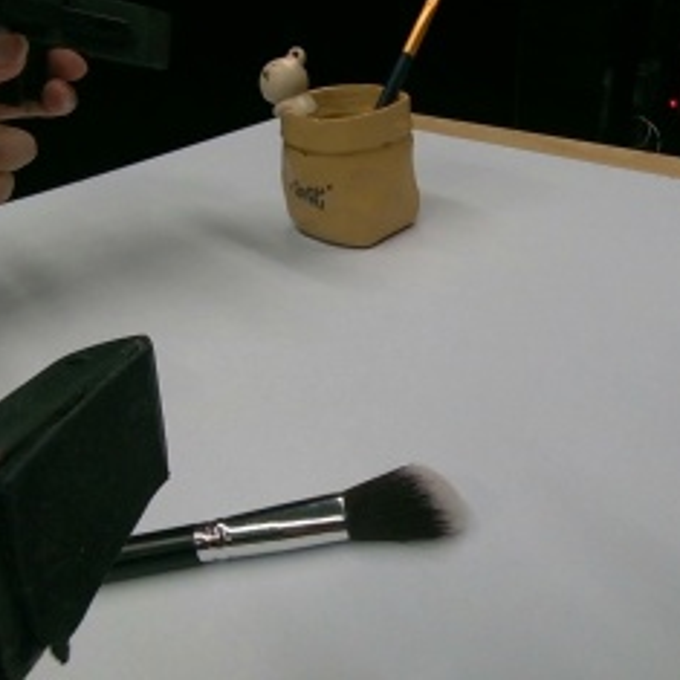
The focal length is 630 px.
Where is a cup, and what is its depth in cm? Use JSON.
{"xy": [348, 163], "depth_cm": 34.4}
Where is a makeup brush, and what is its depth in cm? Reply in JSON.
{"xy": [400, 507], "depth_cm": 19.0}
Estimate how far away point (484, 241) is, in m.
0.365
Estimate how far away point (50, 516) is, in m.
0.062
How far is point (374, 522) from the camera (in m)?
0.189
